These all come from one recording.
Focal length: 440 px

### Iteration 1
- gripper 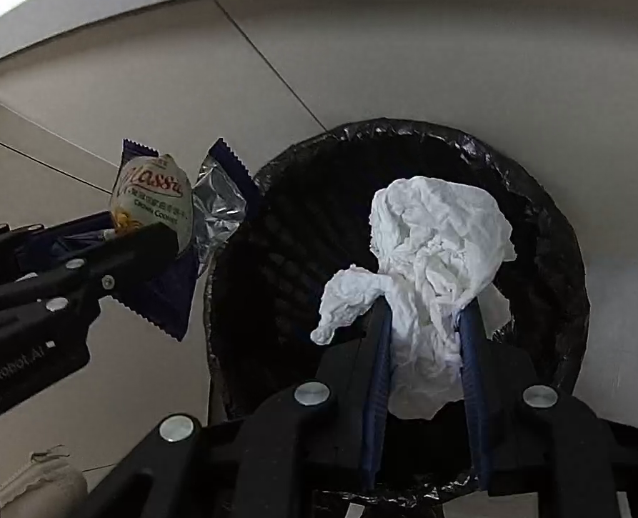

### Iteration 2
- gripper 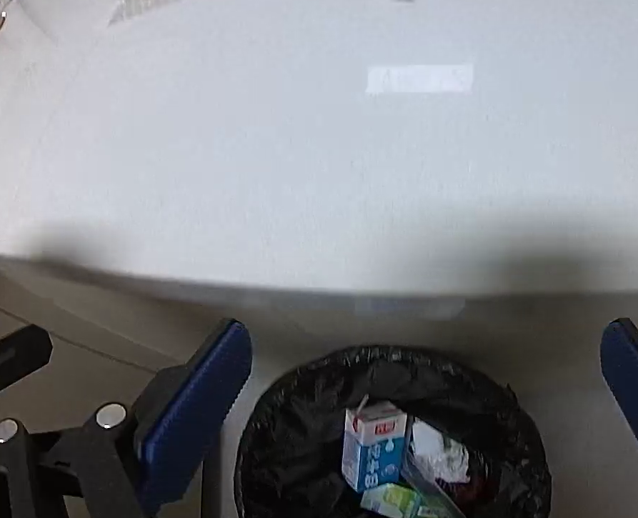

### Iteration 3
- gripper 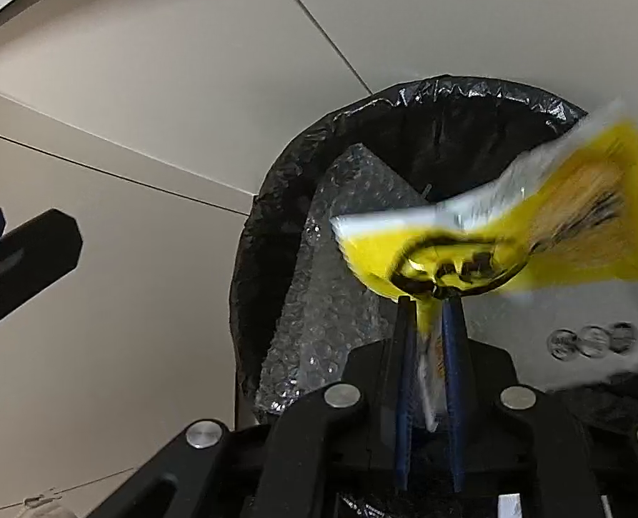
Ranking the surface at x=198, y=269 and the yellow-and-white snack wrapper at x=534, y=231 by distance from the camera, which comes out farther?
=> the surface at x=198, y=269
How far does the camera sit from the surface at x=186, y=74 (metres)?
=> 0.301 m
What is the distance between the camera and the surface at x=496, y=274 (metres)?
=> 0.102 m
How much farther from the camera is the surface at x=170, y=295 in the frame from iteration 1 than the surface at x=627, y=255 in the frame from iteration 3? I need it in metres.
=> 0.091 m
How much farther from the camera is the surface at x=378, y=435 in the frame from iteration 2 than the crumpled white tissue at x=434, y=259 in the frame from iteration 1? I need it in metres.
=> 0.391 m
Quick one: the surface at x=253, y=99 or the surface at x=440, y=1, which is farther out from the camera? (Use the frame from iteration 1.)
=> the surface at x=253, y=99
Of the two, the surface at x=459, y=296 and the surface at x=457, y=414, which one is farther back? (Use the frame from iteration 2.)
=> the surface at x=457, y=414
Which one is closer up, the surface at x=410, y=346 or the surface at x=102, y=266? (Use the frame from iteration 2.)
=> the surface at x=102, y=266
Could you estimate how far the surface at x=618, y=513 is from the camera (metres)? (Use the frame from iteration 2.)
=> 0.685 m
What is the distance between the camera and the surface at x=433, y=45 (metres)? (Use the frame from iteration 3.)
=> 0.202 m
